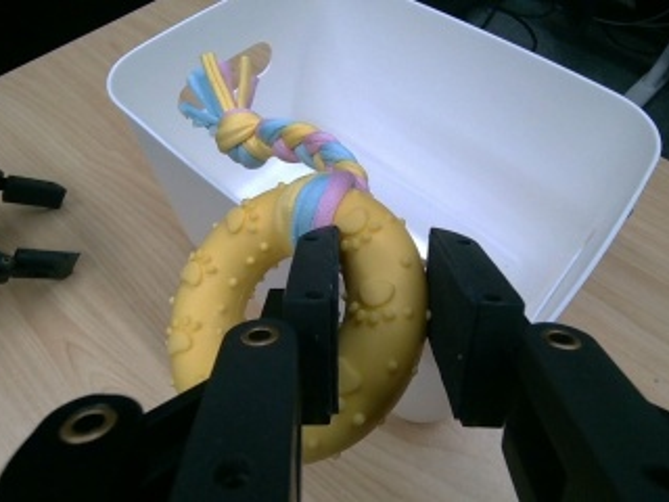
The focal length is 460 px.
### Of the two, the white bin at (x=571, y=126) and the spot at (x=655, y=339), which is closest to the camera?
the white bin at (x=571, y=126)

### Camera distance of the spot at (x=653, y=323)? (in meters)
0.322 m

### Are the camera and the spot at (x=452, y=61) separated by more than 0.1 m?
yes

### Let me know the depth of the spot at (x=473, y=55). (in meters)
0.278 m

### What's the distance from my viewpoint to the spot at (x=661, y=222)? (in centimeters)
37.0 cm

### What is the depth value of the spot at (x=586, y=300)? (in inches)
13.1 in

